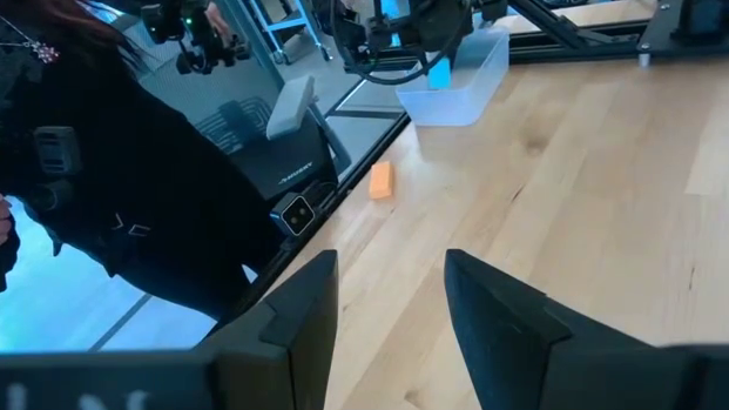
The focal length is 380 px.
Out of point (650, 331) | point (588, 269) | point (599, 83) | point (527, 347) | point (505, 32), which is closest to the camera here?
point (527, 347)

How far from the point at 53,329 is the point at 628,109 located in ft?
8.306

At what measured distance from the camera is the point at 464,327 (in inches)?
3.72

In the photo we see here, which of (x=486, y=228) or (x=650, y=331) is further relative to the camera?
(x=486, y=228)

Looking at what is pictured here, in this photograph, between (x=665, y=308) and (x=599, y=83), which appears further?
(x=599, y=83)

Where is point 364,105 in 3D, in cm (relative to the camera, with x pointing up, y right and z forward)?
(68.2, 0.0, 259.6)

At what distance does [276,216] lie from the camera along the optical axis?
0.501 meters

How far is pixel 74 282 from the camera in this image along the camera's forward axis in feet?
7.138

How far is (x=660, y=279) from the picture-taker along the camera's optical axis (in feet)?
1.039

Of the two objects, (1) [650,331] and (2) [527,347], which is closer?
(2) [527,347]

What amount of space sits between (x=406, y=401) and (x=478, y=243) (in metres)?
0.177

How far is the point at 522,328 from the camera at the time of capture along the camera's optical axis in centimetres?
6.8

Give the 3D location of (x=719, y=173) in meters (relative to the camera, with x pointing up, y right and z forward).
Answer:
(0.030, 0.338, 0.363)

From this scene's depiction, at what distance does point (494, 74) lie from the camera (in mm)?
596

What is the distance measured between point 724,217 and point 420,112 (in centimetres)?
38.1

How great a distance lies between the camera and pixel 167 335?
1596 millimetres

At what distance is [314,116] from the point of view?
4.058 ft

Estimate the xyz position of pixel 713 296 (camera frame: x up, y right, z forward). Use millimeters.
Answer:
(-71, 269, 294)

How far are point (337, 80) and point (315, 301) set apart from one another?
3.293 meters

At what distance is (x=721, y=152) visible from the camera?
0.378m

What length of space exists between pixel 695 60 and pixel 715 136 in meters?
0.155

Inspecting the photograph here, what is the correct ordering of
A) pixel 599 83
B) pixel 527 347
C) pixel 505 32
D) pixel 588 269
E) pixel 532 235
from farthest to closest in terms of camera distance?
pixel 505 32 → pixel 599 83 → pixel 532 235 → pixel 588 269 → pixel 527 347

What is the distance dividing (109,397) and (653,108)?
574 mm
